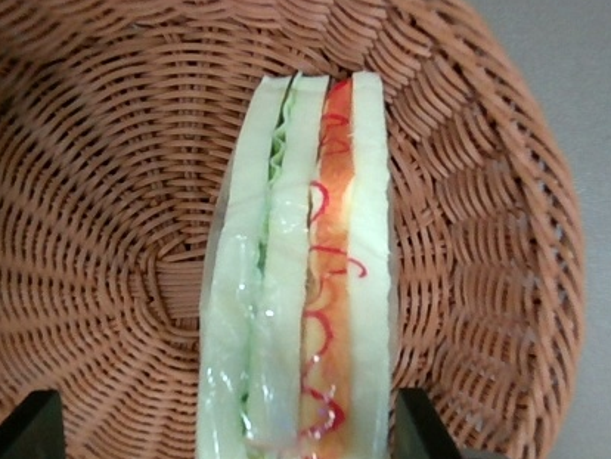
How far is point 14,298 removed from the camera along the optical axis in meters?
0.255

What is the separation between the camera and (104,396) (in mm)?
263

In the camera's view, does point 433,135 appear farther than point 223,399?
Yes

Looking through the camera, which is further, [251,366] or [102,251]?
[102,251]

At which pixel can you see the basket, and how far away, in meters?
[3,160], 0.241 meters

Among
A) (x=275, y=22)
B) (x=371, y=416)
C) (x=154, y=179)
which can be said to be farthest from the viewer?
(x=154, y=179)

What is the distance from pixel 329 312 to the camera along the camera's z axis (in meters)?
0.153

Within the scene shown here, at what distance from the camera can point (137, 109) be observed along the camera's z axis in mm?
234

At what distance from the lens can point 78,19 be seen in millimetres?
218

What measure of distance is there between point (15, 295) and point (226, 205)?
0.446 feet

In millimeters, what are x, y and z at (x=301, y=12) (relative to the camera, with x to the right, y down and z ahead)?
(-1, -79, 209)

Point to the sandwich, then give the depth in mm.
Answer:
(300, 309), 153 mm

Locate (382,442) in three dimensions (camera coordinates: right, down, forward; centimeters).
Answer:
(2.0, 5.5, 14.8)

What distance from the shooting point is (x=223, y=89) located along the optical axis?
229mm

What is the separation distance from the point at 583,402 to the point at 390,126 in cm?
15.7

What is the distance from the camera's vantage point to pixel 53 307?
10.02 inches

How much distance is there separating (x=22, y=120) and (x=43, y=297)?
0.078 m

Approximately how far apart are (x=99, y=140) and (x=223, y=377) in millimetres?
132

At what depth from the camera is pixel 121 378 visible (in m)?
0.261
